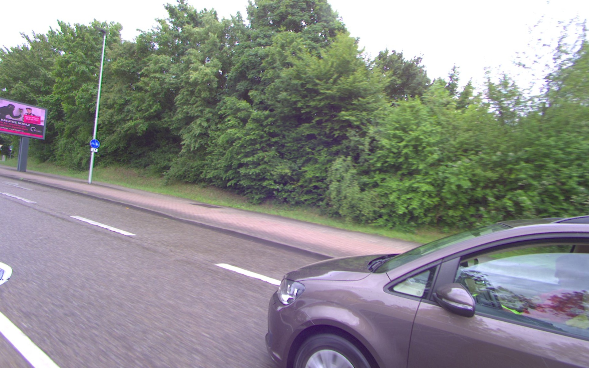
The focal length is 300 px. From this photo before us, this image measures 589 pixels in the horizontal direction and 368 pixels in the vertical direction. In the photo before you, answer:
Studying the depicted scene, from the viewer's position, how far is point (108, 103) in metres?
23.3

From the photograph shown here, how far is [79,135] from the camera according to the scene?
105 ft

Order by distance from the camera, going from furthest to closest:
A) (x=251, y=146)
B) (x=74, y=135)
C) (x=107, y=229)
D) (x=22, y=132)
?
(x=74, y=135), (x=22, y=132), (x=251, y=146), (x=107, y=229)

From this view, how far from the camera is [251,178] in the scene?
18.6 m

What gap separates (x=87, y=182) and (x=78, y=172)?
11442 millimetres

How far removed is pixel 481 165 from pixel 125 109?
23614 millimetres

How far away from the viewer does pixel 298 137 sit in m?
16.9

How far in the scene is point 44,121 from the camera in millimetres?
27790

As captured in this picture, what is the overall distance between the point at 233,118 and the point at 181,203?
5.78m

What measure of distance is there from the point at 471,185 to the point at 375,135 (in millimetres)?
4316

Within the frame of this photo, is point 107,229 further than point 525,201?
No

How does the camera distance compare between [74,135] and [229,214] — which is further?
[74,135]

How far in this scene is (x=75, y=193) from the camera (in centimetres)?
1537

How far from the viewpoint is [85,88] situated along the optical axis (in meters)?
26.1

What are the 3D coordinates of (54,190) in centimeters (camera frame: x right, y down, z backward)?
(-1278, -6, -1602)

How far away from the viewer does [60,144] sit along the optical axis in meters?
31.6

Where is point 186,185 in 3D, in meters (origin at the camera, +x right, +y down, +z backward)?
(-8.41, -0.52, -23.24)

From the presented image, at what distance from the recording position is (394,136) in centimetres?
1420

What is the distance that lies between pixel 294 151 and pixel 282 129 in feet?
4.55

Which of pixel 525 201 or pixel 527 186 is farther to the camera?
pixel 527 186

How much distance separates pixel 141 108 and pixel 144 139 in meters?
6.06

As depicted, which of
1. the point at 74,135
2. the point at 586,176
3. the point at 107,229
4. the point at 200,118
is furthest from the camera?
the point at 74,135

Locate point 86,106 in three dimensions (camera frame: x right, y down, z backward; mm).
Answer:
(-18398, -7230, -26549)
